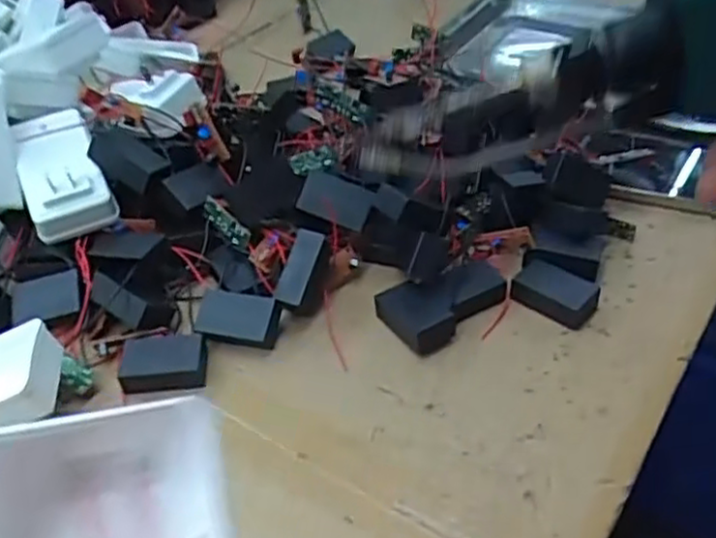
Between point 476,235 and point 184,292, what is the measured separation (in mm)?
201

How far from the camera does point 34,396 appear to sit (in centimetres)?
38.9

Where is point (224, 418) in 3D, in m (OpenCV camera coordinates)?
(-0.076, 0.086, 0.418)

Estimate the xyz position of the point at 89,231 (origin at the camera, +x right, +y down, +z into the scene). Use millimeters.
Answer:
(-186, -26, 507)

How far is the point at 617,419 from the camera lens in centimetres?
40.3

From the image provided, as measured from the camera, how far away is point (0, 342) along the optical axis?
1.389 ft

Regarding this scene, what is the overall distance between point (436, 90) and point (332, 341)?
0.23 m

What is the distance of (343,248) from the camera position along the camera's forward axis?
497 millimetres

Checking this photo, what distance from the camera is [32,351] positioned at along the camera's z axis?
40.3cm

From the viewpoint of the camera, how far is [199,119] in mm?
522

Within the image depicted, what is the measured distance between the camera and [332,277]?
491mm

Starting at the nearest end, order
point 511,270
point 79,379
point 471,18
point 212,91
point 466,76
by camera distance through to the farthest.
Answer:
point 79,379, point 511,270, point 212,91, point 466,76, point 471,18

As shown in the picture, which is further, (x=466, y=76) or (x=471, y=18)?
(x=471, y=18)

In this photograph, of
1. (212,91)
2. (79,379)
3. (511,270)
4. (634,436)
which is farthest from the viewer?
(212,91)

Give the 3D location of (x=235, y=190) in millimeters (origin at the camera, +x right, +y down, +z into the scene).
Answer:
(-85, -55, 507)

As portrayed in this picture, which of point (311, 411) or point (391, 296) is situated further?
point (391, 296)

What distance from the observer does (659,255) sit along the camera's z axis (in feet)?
1.64

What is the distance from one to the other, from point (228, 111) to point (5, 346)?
22.2cm

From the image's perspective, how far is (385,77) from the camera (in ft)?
1.76

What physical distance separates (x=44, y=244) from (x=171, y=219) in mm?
87

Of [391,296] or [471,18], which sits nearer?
[391,296]

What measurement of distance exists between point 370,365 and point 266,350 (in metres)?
0.07

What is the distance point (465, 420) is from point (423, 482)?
1.81 inches
